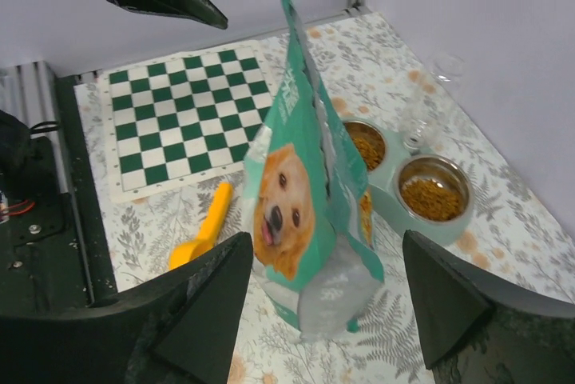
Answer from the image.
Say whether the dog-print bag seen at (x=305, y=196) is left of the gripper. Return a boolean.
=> true
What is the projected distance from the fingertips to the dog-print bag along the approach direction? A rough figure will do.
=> 9 centimetres
